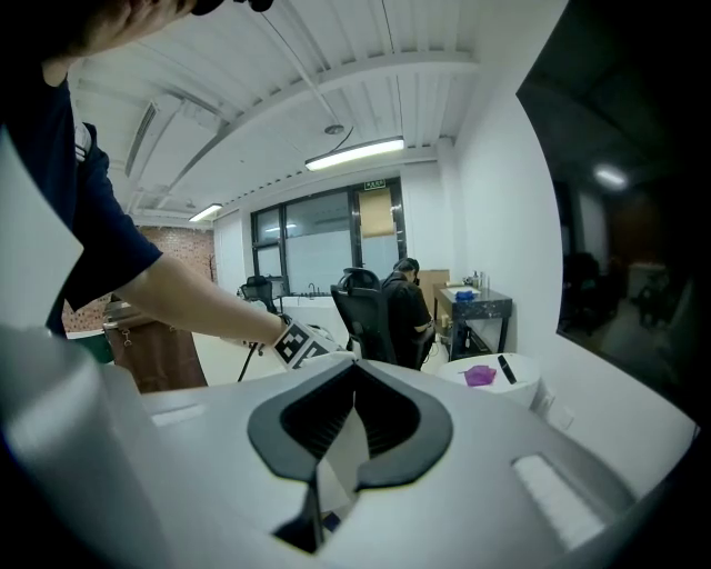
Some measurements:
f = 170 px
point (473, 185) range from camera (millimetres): 1480
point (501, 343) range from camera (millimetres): 1078
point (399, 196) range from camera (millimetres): 2676
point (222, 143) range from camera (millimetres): 1449
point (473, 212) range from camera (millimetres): 1612
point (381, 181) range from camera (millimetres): 2487
